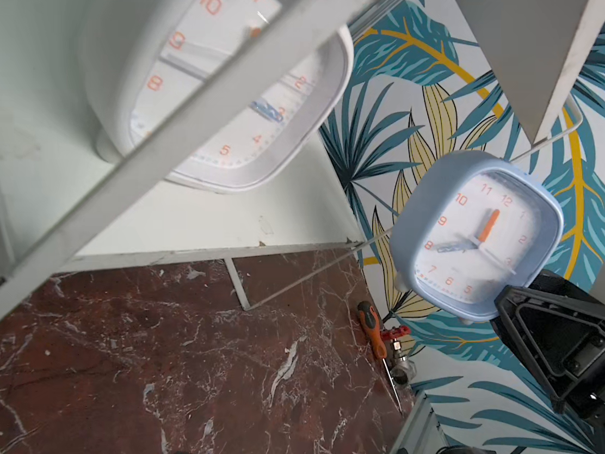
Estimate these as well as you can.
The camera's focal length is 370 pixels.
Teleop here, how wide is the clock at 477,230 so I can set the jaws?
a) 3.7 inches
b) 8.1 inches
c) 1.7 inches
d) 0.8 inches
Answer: a)
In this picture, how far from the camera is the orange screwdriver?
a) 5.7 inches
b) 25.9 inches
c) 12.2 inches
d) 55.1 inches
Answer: b)
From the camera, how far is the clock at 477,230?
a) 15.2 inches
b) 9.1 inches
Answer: b)
